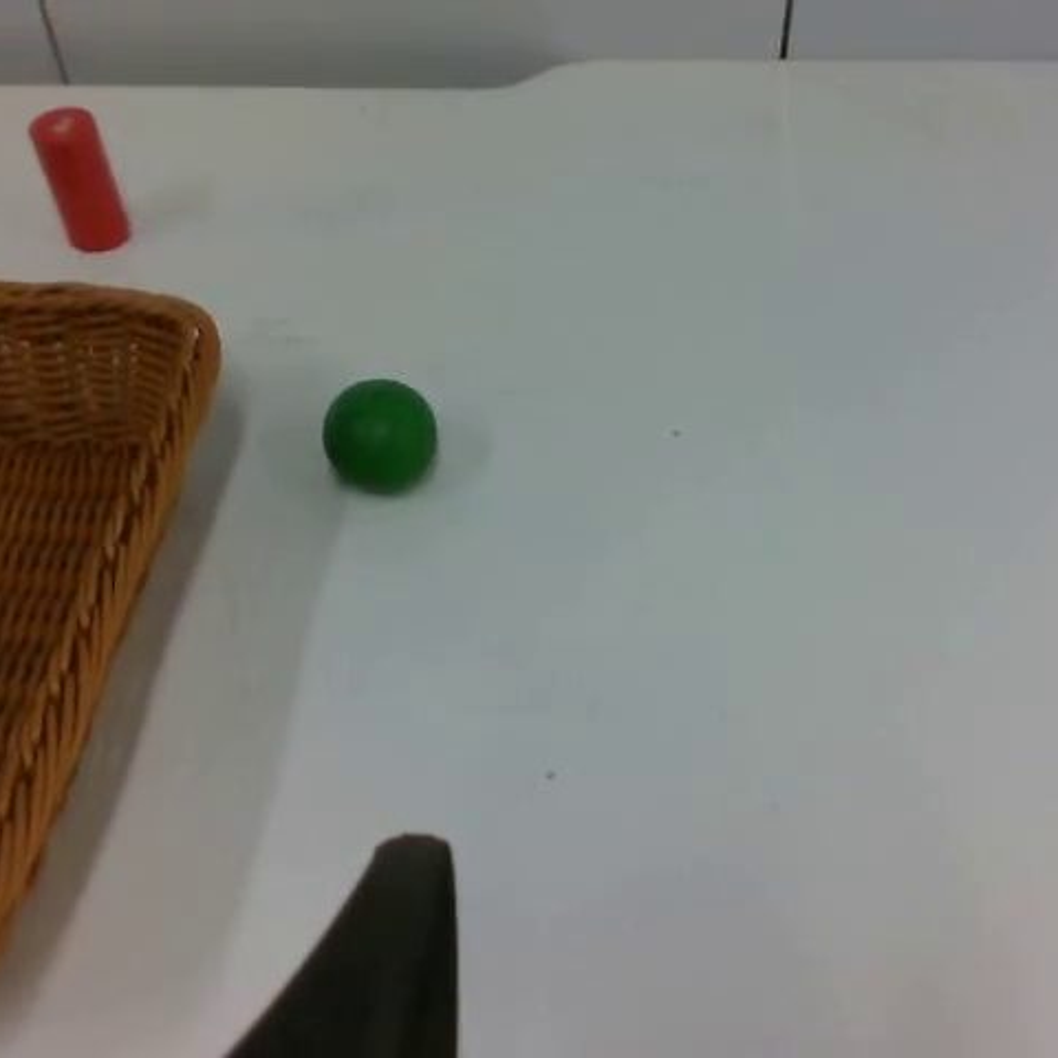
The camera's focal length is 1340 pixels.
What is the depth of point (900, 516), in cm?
49.9
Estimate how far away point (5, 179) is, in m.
0.669
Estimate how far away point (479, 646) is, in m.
0.465
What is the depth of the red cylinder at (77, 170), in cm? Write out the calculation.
True size ≈ 6.4 cm
Edge pixels: (55, 109), (107, 249)
Size in the image = √((107 − 55)² + (249 − 109)²) = 149 px
Distance from the camera = focal length × true size ÷ size in the image = 1340 × 6.4 ÷ 149 = 57.6 cm
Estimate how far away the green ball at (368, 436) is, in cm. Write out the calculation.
True size ≈ 4.3 cm
Edge pixels: (322, 436), (437, 436)
Size in the image = 437 − 322 = 115 px
Distance from the camera = focal length × true size ÷ size in the image = 1340 × 4.3 ÷ 115 = 50.1 cm
